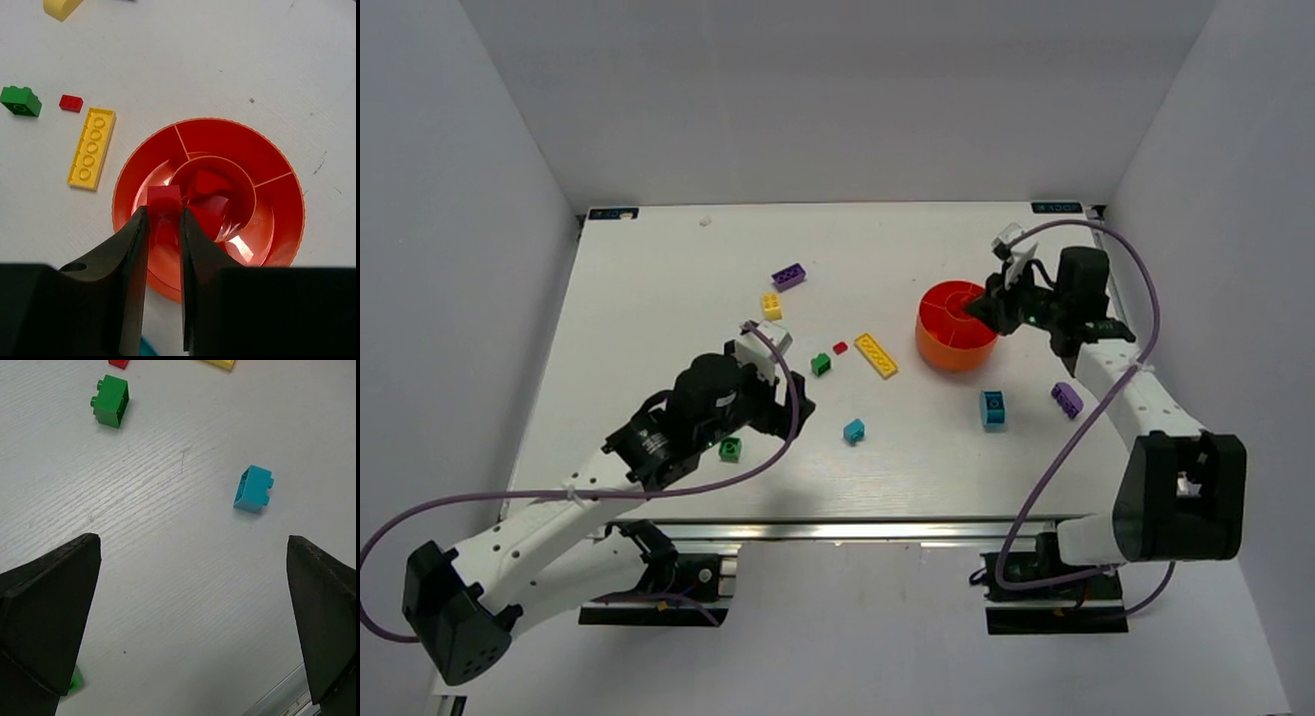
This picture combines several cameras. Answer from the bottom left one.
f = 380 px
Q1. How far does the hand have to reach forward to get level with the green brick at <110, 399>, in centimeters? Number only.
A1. 17.6

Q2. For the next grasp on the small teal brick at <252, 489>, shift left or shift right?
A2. right

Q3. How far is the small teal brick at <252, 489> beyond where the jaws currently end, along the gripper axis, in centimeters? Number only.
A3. 12.1

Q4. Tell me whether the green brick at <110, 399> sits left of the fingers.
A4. yes

